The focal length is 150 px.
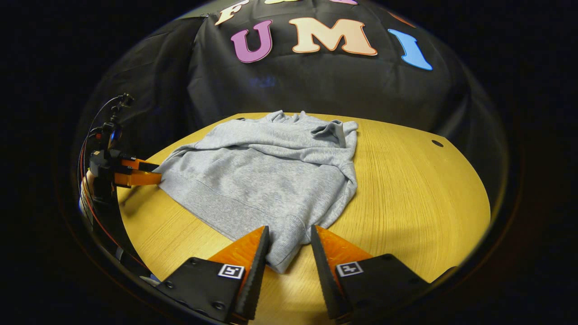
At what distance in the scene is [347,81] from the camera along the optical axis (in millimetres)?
484

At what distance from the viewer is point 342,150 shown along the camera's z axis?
0.266m

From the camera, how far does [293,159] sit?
0.299 m

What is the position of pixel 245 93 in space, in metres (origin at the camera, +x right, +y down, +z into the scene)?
(-0.250, -0.467, 0.695)

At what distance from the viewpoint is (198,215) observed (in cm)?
17.8

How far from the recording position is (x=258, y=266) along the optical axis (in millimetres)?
79

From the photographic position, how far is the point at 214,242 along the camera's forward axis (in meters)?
0.141

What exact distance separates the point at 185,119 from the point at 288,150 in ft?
3.268

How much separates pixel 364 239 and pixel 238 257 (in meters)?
0.143

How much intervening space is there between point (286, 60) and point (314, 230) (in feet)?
2.395

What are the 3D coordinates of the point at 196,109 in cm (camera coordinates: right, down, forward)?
(-65.2, -44.9, 78.1)

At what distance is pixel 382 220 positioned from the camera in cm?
15.7

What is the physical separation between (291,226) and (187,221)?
0.164 m

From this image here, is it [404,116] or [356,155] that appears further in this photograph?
[404,116]

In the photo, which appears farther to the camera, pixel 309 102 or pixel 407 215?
pixel 309 102

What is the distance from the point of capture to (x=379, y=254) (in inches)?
4.53

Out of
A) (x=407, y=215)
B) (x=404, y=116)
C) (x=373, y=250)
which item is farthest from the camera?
(x=404, y=116)
